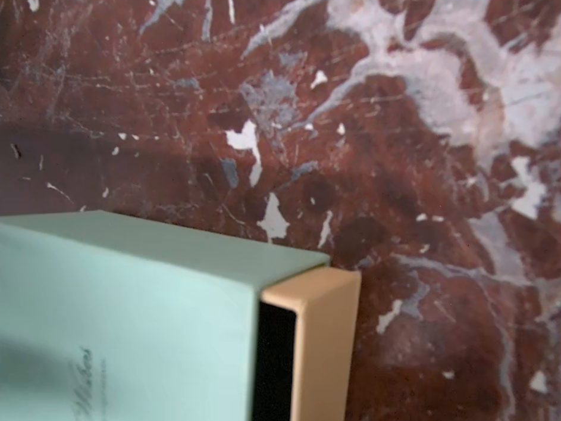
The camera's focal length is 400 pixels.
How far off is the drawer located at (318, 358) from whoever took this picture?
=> 8.1 cm
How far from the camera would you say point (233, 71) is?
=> 12.3 cm
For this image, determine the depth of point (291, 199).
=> 11.4 cm
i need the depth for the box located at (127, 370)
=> 9.7 cm
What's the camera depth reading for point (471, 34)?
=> 8.8 cm
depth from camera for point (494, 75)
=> 8.5 cm
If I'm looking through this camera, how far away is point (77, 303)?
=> 10.6 cm
